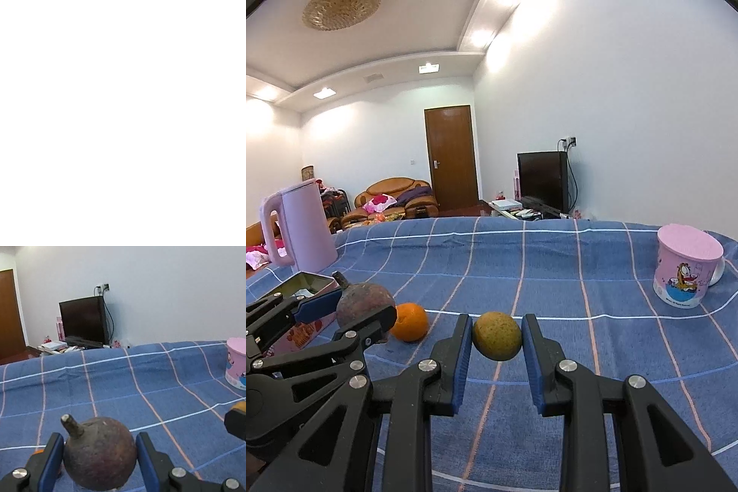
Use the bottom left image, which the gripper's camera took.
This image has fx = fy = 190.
What does the dark purple mangosteen at pixel column 100, row 455 measure across?
A. 2.8 cm
B. 4.3 cm
C. 1.8 cm
D. 1.1 cm
B
What's the distance from my viewpoint to the dark purple mangosteen at pixel column 100, row 455?
A. 5.4 cm
B. 9.7 cm
C. 3.0 cm
D. 17.2 cm
B
